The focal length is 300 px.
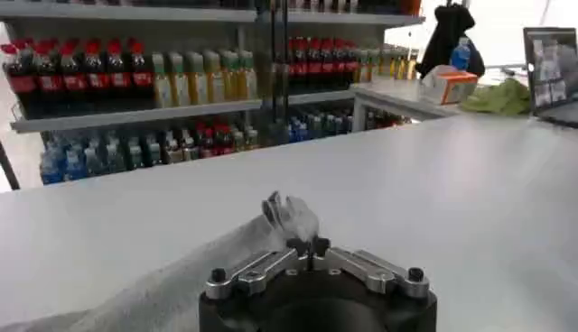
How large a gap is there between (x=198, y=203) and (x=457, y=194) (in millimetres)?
370

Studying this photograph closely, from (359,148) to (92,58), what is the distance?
987mm

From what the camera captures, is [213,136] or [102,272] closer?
[102,272]

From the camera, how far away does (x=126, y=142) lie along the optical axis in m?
1.24

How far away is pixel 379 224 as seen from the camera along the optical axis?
1.192ft

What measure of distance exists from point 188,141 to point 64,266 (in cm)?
100.0

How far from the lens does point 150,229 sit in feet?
1.15

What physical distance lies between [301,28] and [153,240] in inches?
61.19

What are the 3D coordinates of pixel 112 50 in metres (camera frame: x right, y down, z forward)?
(-0.631, -0.420, 1.064)

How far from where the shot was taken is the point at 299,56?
53.53 inches

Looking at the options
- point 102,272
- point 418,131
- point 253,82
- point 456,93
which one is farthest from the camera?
point 253,82

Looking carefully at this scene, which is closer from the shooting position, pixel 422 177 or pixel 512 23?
pixel 422 177

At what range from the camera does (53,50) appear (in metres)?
1.01

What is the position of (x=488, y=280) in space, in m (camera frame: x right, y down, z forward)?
(0.193, 0.110, 0.285)

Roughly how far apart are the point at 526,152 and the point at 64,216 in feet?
2.63

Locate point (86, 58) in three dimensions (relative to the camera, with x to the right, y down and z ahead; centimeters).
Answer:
(-69.7, -37.6, 102.1)

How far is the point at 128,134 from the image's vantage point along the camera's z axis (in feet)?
4.31

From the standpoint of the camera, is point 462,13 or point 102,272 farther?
point 462,13

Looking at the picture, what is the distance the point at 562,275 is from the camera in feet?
0.95

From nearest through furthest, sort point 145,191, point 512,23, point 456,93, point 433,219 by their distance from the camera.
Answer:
point 433,219
point 145,191
point 456,93
point 512,23

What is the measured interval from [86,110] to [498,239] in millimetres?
1232

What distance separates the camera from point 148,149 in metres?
1.22

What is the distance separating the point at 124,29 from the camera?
127.7 centimetres
